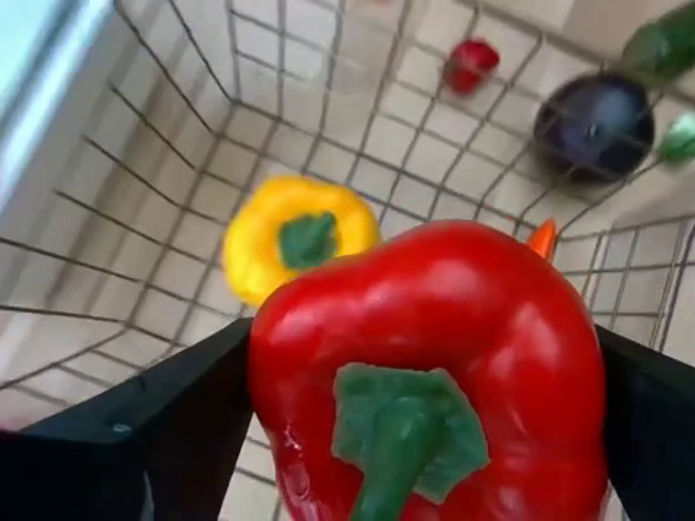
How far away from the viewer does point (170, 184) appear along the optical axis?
293 millimetres

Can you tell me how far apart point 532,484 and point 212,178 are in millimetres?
261

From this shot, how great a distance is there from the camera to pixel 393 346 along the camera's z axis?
81mm

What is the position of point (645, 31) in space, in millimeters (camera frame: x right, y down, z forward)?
(200, -154, 303)

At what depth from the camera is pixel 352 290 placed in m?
0.08

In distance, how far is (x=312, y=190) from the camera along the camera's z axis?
22.5cm

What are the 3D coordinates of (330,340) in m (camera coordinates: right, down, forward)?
(-0.003, 0.014, 0.084)

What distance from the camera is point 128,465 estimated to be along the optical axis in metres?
0.06

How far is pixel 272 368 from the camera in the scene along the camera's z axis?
0.09m

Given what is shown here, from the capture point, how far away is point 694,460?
66 millimetres

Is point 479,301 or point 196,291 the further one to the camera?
point 196,291

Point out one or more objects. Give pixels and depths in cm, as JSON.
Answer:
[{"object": "yellow pepper", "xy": [298, 238], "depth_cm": 21.6}, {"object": "red pepper", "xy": [427, 361], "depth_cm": 8.0}]

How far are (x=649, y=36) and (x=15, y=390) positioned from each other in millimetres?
446

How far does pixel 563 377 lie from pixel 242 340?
61 mm

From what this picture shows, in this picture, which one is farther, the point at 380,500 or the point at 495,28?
the point at 495,28

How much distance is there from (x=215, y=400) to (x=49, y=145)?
7.14 inches

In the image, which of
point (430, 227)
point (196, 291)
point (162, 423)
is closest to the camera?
point (162, 423)

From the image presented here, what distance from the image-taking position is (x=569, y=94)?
0.894ft
